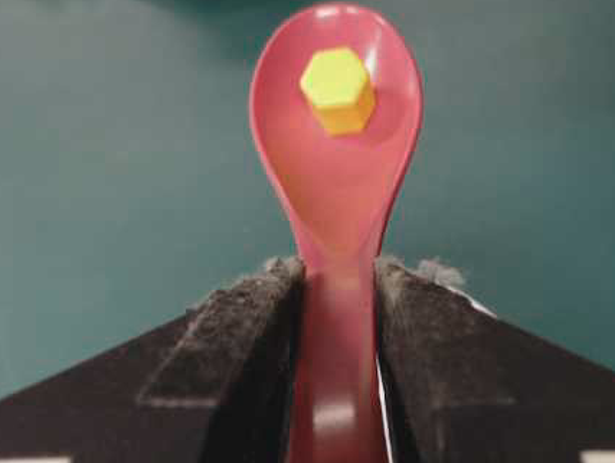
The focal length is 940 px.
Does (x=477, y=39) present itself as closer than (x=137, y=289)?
No

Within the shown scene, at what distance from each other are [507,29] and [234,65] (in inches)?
6.16

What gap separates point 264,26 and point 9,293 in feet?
0.70

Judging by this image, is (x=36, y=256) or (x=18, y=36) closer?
(x=36, y=256)

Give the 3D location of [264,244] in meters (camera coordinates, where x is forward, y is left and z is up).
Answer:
(0.458, 0.021, -0.006)

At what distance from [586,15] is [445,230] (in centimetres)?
16.8

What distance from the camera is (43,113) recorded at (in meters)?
0.55

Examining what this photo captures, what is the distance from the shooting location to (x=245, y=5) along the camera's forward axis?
57.5 centimetres

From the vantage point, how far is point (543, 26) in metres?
0.52

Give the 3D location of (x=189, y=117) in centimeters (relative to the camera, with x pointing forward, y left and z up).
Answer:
(52.3, 6.5, 6.3)

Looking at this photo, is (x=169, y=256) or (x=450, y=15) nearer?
(x=169, y=256)

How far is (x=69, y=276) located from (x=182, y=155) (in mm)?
89

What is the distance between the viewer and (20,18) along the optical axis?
60.5 centimetres

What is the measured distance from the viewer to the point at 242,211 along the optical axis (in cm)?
47.5

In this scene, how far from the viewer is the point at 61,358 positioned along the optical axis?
440 mm

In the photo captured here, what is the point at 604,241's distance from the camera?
427 millimetres

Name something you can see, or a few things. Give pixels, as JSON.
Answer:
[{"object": "block", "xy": [339, 91]}, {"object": "spoon", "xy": [339, 186]}]

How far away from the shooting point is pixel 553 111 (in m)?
0.48
